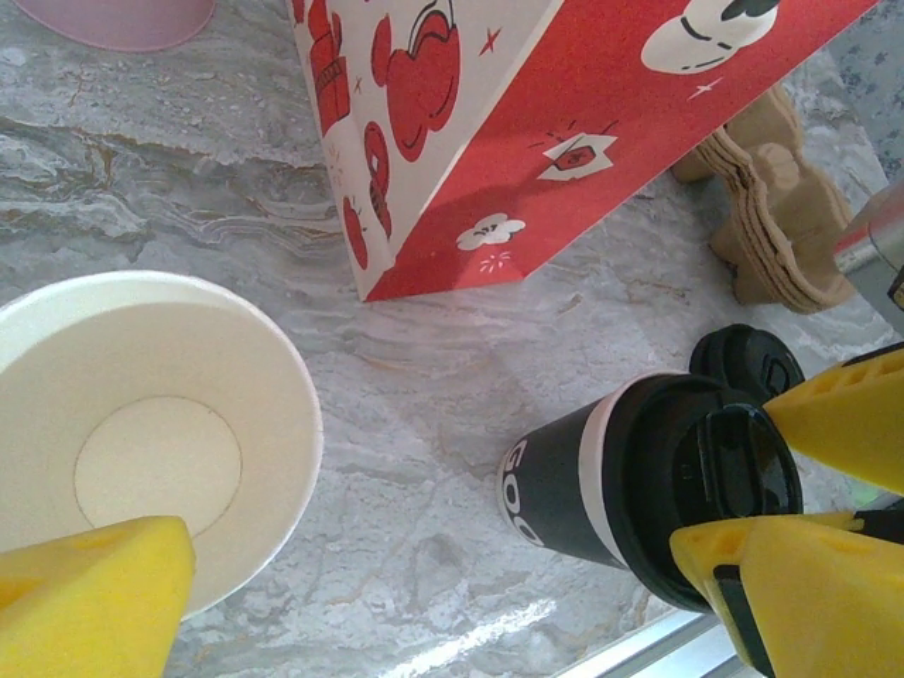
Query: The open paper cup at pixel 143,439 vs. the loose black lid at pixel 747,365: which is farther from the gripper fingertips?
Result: The loose black lid
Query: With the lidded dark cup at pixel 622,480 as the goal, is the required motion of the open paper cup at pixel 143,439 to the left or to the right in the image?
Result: Right
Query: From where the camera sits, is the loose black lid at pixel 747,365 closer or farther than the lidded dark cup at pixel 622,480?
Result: Farther
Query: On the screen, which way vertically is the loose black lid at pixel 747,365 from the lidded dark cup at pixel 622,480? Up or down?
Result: Up
